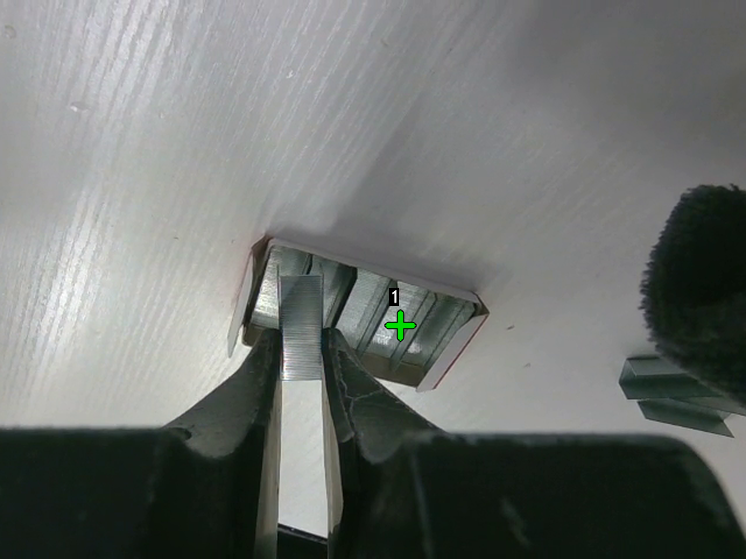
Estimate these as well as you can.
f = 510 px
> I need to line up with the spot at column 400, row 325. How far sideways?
0.032 metres to the right
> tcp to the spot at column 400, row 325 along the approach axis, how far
About 0.012 metres
